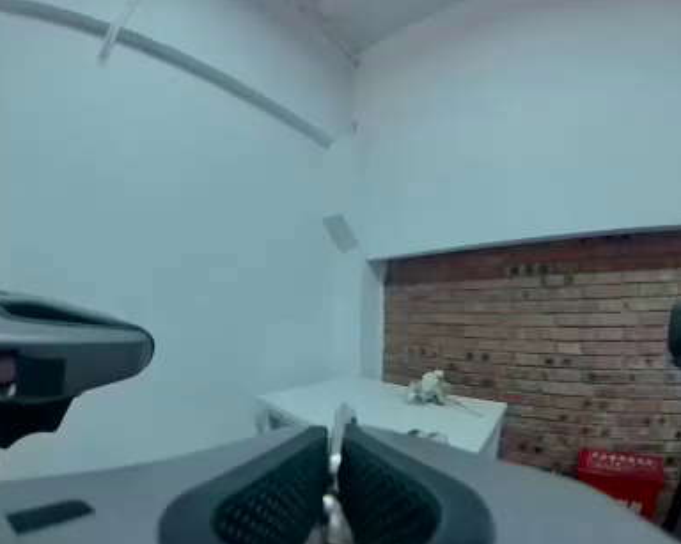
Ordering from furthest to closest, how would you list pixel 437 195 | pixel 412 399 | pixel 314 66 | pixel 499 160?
pixel 314 66
pixel 437 195
pixel 499 160
pixel 412 399

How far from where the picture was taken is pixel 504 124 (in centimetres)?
107.9

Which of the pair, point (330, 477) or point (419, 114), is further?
point (419, 114)

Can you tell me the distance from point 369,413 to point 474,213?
963 mm

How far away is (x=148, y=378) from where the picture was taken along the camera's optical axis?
2.498 ft

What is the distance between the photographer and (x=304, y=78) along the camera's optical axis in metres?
1.45

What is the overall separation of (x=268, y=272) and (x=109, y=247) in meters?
0.66

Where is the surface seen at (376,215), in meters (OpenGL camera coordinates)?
(0.207, 0.324, -1.511)

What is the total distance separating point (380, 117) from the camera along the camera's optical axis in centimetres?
158.2

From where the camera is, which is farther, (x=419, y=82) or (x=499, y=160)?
(x=419, y=82)

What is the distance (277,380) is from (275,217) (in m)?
0.78

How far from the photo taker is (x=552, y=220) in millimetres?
930

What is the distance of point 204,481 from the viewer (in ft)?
0.18

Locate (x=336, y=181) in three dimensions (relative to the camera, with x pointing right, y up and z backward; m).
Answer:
(-0.023, 0.524, -1.517)

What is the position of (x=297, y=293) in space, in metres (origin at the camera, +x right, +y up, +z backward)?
(-0.217, -0.106, -1.318)

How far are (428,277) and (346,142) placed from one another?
3.069 ft

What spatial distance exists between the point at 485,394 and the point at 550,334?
0.41m

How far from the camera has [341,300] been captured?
5.010 feet

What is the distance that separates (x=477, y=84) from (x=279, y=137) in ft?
3.54

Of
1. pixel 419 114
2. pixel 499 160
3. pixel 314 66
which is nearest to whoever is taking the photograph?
pixel 499 160

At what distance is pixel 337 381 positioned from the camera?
1273mm

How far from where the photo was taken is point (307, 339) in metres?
1.33

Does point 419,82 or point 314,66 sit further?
point 314,66
